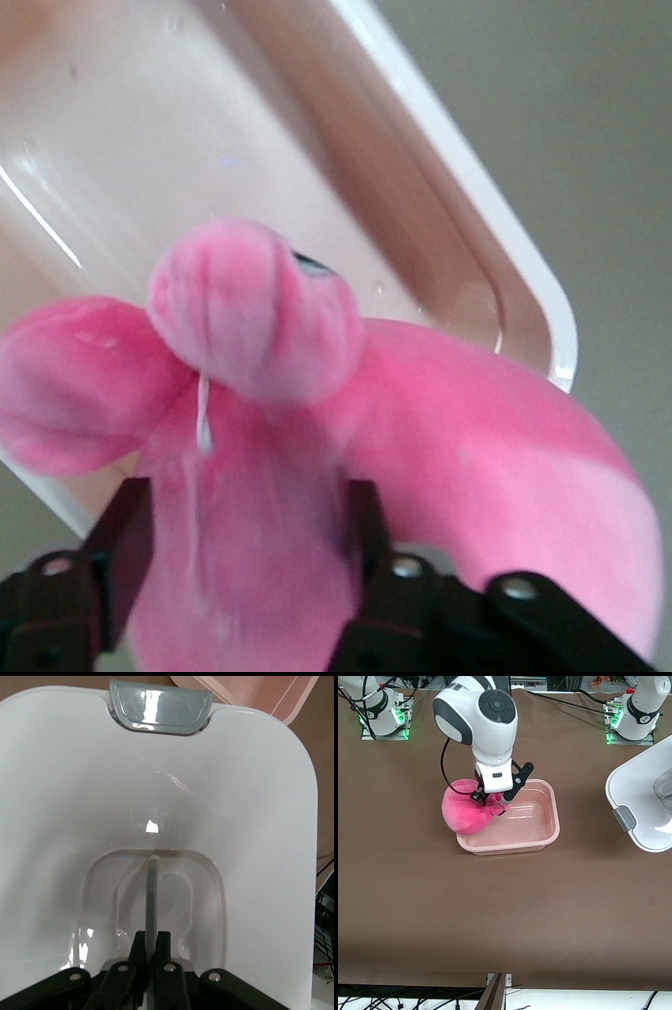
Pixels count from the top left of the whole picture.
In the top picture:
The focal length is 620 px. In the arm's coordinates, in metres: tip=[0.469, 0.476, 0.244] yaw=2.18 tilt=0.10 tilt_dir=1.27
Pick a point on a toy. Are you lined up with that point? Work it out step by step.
Toy: pixel (261, 434)
Spot straight below the gripper: (254, 515)
Gap right in the image ≈ 0.003 m
Gap up in the image ≈ 0.021 m
Image right, in the arm's axes = (cos(yaw), sin(yaw)) = (cos(2.18), sin(2.18)) = (-0.572, 0.820)
Image up, in the arm's axes = (-sin(yaw), cos(yaw)) = (-0.820, -0.572)
Move = gap right × image right + gap up × image up = 0.003 × (-0.572, 0.820) + 0.021 × (-0.820, -0.572) = (-0.019, -0.010) m
New position = tip + move = (0.469, 0.476) + (-0.019, -0.010) = (0.450, 0.466) m
Length of the move = √((-0.019)² + (-0.010)²) = 0.021 m
Lined up (within 0.02 m)? 0.021 ≥ 0.02, so no
